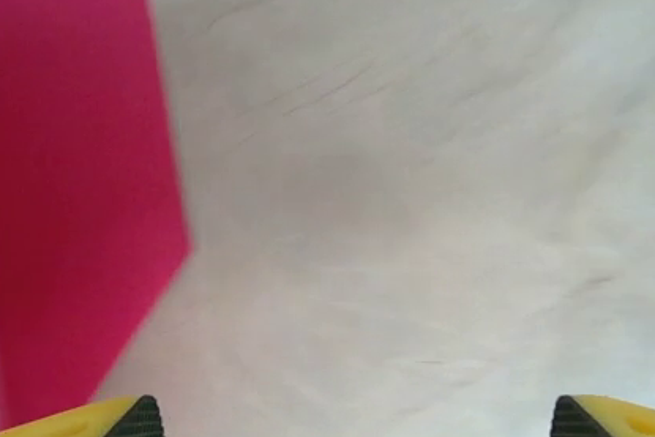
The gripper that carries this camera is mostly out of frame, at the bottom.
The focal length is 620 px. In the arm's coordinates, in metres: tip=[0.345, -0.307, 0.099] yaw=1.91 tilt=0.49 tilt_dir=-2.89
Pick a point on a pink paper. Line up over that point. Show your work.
Pink paper: at (19, 227)
Going straight down, the gripper lands at: (339, 332)
Error right in the picture ≈ -0.087 m
Error up in the picture ≈ 0.030 m
Picture right, in the arm's axes = (cos(yaw), sin(yaw)) = (cos(1.91), sin(1.91)) = (-0.333, 0.943)
Picture up, in the arm's axes = (-sin(yaw), cos(yaw)) = (-0.943, -0.333)
Move = error right × picture right + error up × picture up = -0.087 × (-0.333, 0.943) + 0.030 × (-0.943, -0.333) = (0.001, -0.092) m
Target = tip + move = (0.345, -0.307) + (0.001, -0.092) = (0.346, -0.399) m
Length of the move = √(0.001² + (-0.092)²) = 0.092 m
Already lined up (within 0.02 m)? 0.092 ≥ 0.02, so no
